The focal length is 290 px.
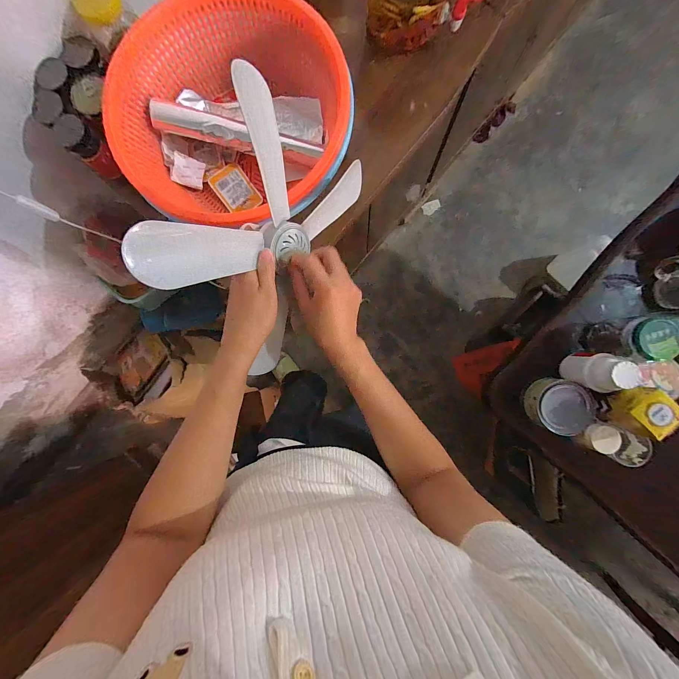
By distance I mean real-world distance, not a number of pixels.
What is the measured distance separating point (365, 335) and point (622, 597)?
1292 millimetres

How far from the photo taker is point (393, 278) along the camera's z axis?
1330 millimetres

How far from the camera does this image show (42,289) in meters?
0.816

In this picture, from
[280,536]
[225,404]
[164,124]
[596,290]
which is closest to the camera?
[280,536]

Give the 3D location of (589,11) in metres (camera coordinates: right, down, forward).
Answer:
(0.968, -1.270, 1.133)

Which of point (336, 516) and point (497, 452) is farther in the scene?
point (497, 452)

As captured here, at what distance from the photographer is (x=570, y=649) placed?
0.155 meters

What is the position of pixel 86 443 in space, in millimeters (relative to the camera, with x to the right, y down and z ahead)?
(-1239, 507, 1431)

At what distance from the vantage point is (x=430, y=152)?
1219 millimetres

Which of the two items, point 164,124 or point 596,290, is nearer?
point 164,124

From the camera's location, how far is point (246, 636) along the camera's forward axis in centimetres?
16.8

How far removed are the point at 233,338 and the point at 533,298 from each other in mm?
1285

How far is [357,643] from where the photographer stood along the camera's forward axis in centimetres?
17.2

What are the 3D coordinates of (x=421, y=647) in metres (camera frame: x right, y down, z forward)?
(0.047, 0.177, 0.168)

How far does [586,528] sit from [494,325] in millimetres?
838

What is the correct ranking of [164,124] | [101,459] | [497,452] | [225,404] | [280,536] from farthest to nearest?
[101,459]
[497,452]
[164,124]
[225,404]
[280,536]

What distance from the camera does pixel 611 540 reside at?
1053mm

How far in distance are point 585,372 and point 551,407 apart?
0.274 feet

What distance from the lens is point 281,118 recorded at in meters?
0.577

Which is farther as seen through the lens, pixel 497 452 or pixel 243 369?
pixel 497 452

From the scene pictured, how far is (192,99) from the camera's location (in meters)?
0.556

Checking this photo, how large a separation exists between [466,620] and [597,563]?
1496 mm

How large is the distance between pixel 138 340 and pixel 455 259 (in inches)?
56.14
